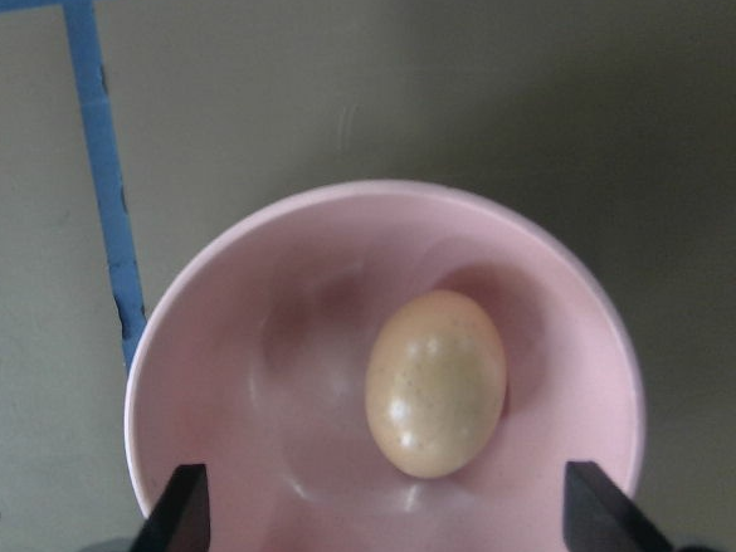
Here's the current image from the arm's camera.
lateral correction for the egg near (x=435, y=385): right
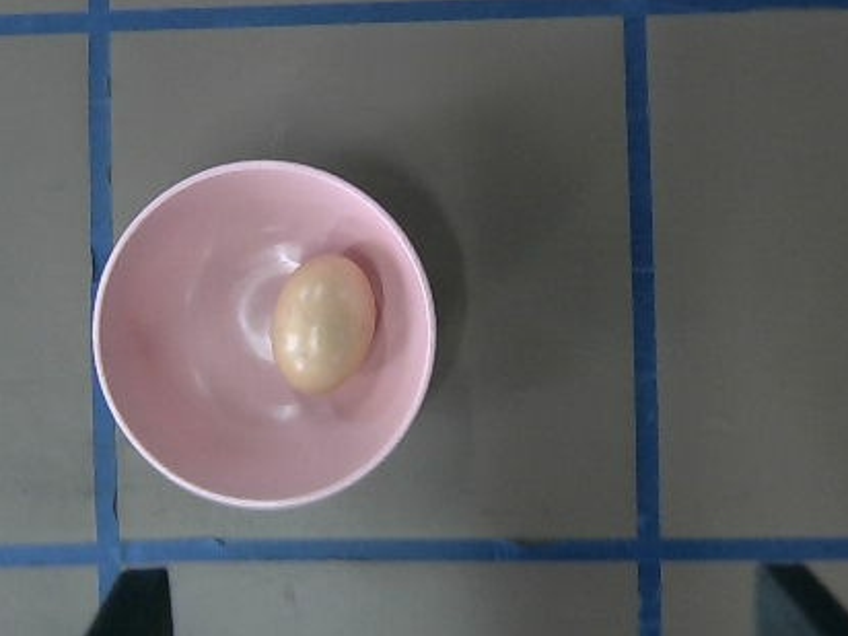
lateral correction for the egg near (x=324, y=322): left
